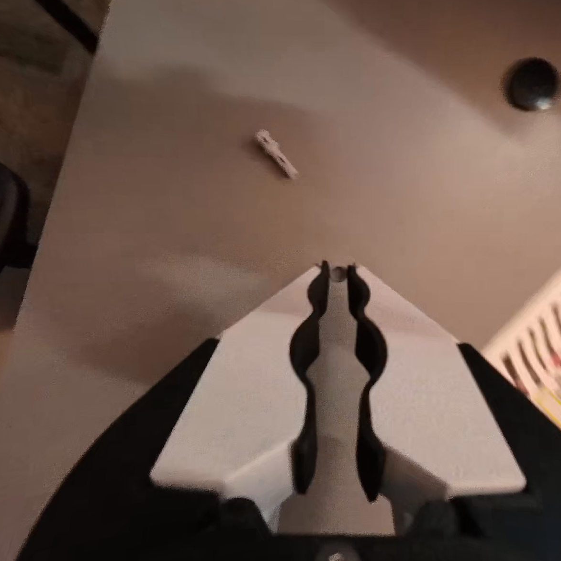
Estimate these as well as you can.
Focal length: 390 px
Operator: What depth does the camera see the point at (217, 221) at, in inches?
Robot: 7.7in
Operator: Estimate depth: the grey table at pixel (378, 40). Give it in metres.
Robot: 0.186m
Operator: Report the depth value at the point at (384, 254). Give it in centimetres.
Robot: 18.0cm
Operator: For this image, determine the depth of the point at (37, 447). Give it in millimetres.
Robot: 203mm
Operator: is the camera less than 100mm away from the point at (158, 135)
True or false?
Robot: false
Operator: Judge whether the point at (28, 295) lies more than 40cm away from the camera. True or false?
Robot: false
